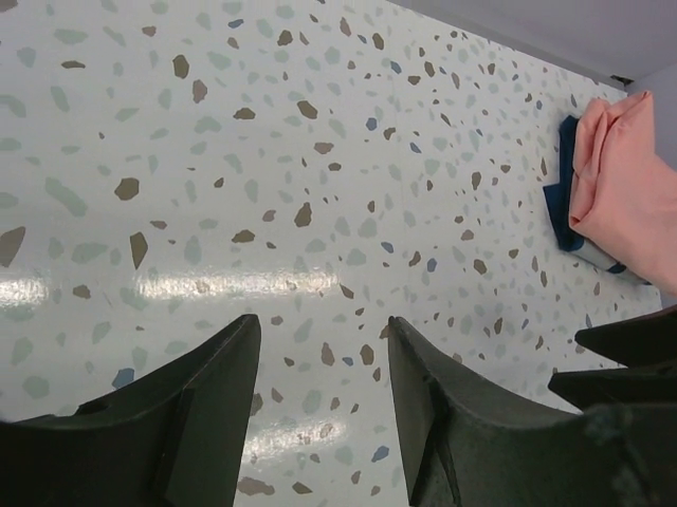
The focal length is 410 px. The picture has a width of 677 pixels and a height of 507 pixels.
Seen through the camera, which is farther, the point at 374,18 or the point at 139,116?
the point at 374,18

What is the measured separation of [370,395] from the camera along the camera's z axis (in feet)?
1.219

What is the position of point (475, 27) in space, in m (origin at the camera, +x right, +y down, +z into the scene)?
(0.167, -0.295, 0.526)

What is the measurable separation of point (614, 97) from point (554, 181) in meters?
0.258

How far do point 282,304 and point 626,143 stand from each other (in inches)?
19.57

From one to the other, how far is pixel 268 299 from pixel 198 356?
0.778ft

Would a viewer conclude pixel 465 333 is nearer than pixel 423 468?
No

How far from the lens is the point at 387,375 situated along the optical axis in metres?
0.383

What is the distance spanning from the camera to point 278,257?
34.8 cm

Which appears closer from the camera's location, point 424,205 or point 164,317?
point 164,317

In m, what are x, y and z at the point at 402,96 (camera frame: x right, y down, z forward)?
(0.062, -0.174, 0.445)

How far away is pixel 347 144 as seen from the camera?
1.314ft

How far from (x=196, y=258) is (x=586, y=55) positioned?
0.650 meters

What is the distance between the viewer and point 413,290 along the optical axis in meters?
0.413

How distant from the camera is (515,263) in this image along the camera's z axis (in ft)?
1.627

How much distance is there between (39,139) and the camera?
0.906 feet

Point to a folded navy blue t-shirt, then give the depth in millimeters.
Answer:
(563, 201), 543 millimeters

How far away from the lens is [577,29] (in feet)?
1.837
